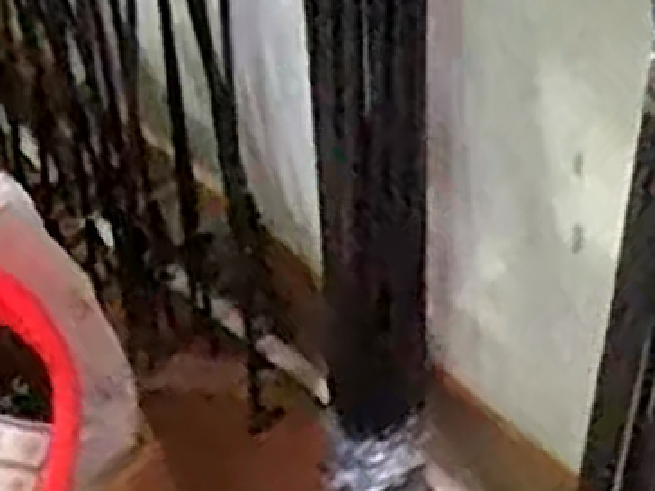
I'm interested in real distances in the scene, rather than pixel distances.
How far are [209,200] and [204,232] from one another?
0.139 feet

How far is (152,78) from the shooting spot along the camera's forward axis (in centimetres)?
146.7

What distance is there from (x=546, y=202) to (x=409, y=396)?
226mm

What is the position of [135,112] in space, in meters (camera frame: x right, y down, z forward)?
(-0.201, -0.141, 1.530)

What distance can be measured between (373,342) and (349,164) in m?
0.186

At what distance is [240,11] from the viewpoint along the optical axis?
134.5 cm

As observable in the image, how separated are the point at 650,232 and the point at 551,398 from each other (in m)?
0.566

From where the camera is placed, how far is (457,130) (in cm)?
113.0

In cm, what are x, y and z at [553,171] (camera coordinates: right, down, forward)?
(17.8, -5.8, 112.2)

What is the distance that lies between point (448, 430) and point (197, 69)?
17.12 inches

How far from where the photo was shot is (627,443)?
92.7cm

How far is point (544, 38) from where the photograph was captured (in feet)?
3.269

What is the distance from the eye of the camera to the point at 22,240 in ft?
4.346

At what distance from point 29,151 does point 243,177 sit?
304 mm

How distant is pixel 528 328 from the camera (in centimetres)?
127.2

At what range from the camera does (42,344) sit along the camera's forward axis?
133.7 cm

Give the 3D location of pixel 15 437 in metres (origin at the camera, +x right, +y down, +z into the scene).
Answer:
(-0.267, 0.165, 1.264)

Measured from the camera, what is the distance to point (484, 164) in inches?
45.37
